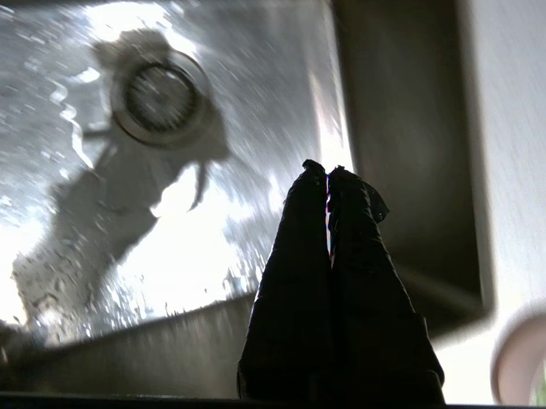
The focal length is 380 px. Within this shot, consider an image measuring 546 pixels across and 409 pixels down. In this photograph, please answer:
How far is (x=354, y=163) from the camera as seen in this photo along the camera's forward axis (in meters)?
0.511

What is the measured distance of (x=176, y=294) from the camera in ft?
1.581

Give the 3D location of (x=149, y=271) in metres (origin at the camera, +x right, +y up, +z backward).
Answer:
(-0.153, -0.083, -0.471)

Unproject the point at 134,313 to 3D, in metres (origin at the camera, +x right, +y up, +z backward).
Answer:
(-0.172, -0.136, -0.470)

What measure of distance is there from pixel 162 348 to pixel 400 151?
0.379 m

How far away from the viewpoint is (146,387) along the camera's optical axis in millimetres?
475

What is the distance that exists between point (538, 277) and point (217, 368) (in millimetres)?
396

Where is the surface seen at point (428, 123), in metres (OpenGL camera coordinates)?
(0.155, 0.081, -0.369)

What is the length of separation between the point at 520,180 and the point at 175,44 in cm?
40.3

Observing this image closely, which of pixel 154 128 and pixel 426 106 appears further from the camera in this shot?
pixel 154 128

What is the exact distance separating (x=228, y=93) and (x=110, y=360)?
361 mm

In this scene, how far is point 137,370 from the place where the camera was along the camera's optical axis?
472mm

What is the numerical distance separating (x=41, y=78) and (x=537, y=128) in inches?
20.23

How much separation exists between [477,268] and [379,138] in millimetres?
182

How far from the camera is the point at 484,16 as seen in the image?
1.052ft

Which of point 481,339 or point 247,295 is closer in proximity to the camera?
point 481,339

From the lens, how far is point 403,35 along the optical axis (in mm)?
365

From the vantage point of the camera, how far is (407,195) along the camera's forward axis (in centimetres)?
42.6

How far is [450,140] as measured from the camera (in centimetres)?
34.9

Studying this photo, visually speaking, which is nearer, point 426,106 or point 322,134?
point 426,106

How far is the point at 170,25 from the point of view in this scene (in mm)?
442
